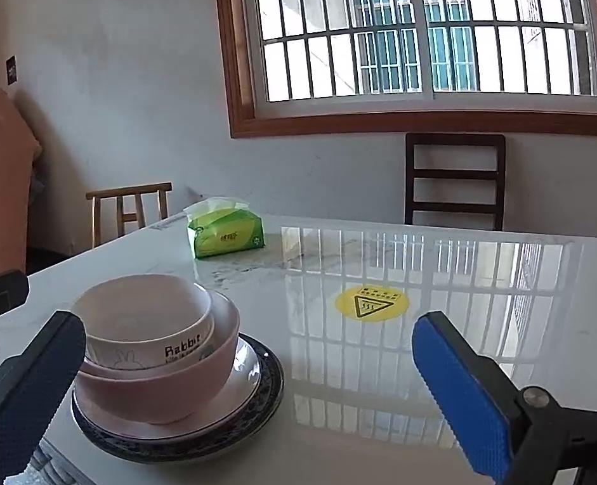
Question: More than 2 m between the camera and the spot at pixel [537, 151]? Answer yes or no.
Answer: No

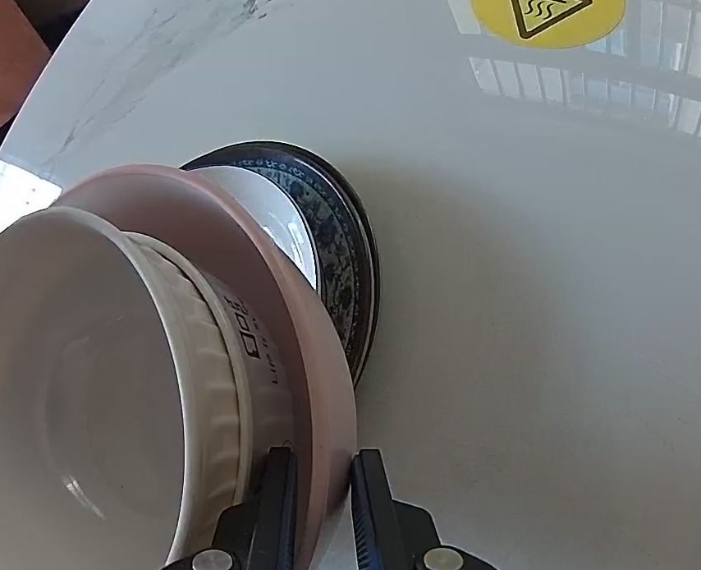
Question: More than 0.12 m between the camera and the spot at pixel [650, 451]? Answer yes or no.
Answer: Yes

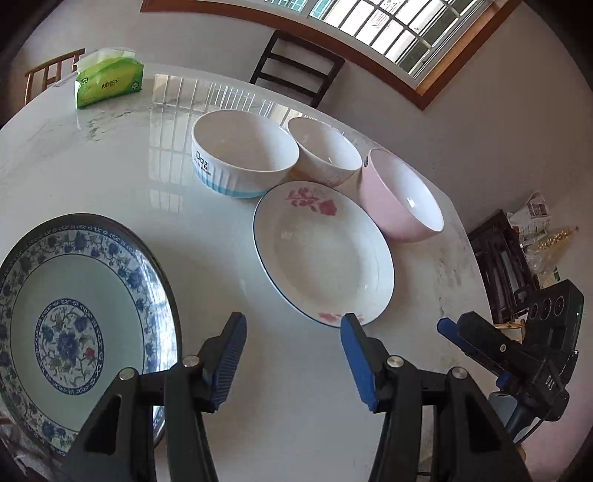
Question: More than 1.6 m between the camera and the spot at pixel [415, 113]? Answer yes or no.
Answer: No

